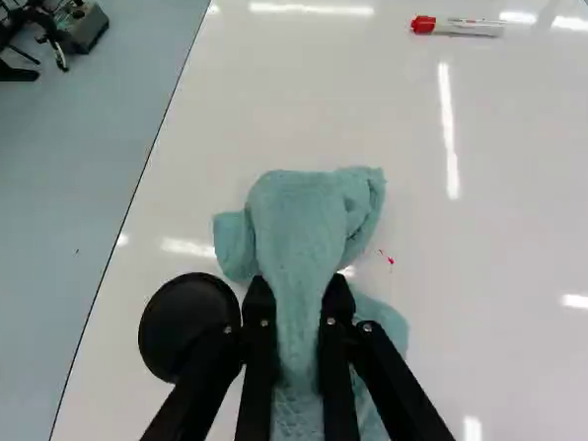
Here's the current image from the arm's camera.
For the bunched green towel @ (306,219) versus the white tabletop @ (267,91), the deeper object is the white tabletop.
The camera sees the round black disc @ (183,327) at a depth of 7.9 inches.
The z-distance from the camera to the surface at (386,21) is 13.4 inches.
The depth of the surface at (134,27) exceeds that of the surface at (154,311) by 59.5 inches.
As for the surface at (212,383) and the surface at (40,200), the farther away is the surface at (40,200).
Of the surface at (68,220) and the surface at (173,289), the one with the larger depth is the surface at (68,220).
